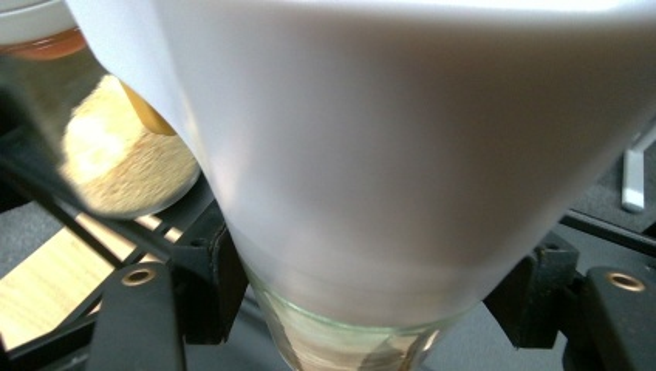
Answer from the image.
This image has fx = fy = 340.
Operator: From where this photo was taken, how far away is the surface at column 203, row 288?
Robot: About 7.1 centimetres.
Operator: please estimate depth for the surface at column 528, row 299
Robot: About 7.2 centimetres.
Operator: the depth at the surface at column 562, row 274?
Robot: About 7.0 centimetres.
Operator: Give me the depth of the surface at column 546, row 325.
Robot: About 7.4 centimetres.
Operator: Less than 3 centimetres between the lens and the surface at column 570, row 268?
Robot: Nope.
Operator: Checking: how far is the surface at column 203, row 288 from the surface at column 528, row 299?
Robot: About 6.9 centimetres.
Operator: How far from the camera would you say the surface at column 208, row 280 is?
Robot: About 7.0 centimetres.
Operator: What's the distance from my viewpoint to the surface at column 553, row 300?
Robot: About 7.2 centimetres.
